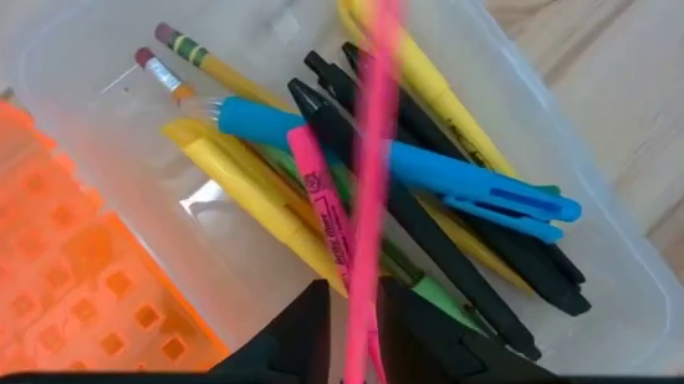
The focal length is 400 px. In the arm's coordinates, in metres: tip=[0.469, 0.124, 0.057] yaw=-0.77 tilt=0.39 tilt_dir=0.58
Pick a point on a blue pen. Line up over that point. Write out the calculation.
Blue pen: pixel (404, 162)
Where the gripper would land: (334, 279)
Offset right in the image ≈ 0.020 m
Offset up in the image ≈ 0.042 m
Image right, in the arm's axes = (cos(yaw), sin(yaw)) = (cos(-0.77), sin(-0.77)) = (0.718, -0.696)
Image up, in the arm's axes = (-sin(yaw), cos(yaw)) = (0.696, 0.718)
Move = offset right × image right + offset up × image up = 0.020 × (0.718, -0.696) + 0.042 × (0.696, 0.718) = (0.044, 0.016) m
Target = tip + move = (0.469, 0.124) + (0.044, 0.016) = (0.513, 0.140) m
Length of the move = √(0.044² + 0.016²) = 0.047 m
Lined up already (within 0.02 m)? 0.047 ≥ 0.02, so no
